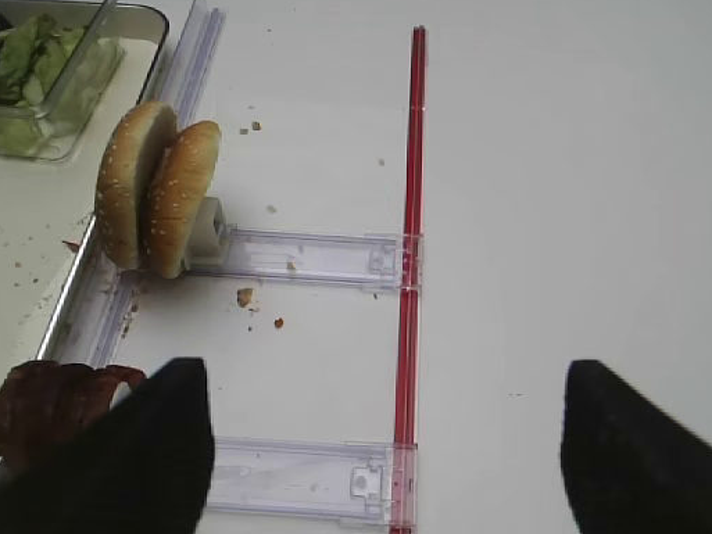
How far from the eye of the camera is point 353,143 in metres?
0.458

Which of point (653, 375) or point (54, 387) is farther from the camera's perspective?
point (653, 375)

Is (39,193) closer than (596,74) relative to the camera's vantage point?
Yes

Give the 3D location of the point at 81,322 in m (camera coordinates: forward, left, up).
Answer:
(0.376, 0.147, -0.029)

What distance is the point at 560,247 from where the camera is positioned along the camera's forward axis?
41.3 centimetres

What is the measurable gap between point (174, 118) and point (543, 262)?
9.01 inches

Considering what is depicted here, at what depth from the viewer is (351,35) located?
0.525 meters

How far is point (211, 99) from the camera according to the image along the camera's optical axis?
0.482 meters

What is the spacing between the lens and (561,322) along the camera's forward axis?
38.4cm

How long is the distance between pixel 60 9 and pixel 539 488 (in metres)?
0.439

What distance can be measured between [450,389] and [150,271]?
0.570 feet

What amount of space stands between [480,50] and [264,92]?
0.172 meters

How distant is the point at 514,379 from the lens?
36.4 centimetres

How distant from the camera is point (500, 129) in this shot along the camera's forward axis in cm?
46.9

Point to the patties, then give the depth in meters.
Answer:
(52, 404), 0.290 meters

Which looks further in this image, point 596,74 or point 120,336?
point 596,74

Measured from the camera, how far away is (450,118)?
47.5cm

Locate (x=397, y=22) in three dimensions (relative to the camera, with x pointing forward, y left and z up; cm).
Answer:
(53.5, -3.3, 19.7)
